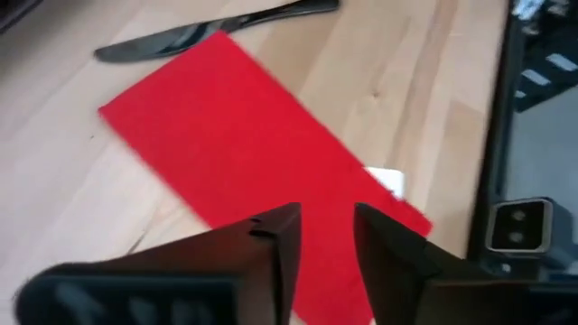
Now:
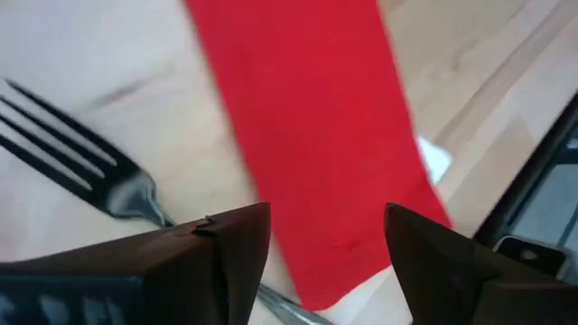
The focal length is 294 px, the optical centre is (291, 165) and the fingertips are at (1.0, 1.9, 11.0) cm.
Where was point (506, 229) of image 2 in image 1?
[497, 197]
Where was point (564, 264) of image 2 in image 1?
[544, 214]
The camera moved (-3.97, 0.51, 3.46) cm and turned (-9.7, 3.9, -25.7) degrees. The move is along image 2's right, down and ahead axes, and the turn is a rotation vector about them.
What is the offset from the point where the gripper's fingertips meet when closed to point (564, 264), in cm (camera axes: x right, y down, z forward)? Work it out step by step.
Match in image 1: (544, 214)
Lens distortion: small
Corrected for the turn = (544, 214) rotated by (9.7, -3.9, 25.7) degrees = (471, 255)
Shift in x = 471 − 564 = -93 px
Pixels from centre = 471 − 291 = 180 px
Depth = (focal length × move right − pixels from centre × move ahead) / shift = (294 × (-3.97) − 180 × 3.46) / (-93) = (-1167.18 − 622.8) / (-93) = -1789.98 / (-93) = 19.2 cm
Right of the camera ≈ 18.1 cm
Down from the camera ≈ 6.6 cm
From the fingertips = (right, down, depth) − fingertips = (18.1, 6.6, 19.2) − (1.0, 1.9, 11.0) = (17.1, 4.7, 8.2) cm
If I closed now, would that point be between the fingertips? no
